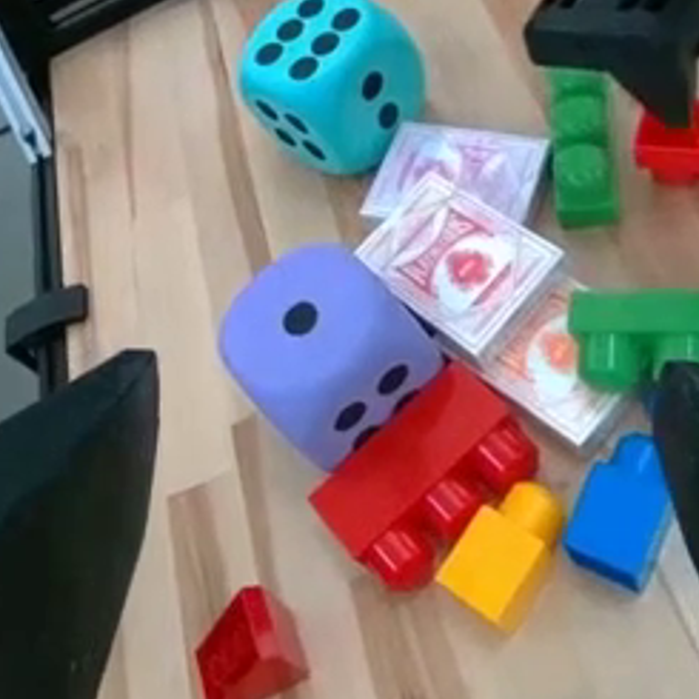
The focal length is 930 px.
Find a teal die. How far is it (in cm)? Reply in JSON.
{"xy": [332, 64], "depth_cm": 50.2}
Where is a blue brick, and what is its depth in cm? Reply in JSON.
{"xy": [611, 543], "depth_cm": 36.6}
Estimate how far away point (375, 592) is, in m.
0.424
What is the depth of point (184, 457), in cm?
49.9
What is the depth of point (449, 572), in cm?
38.5
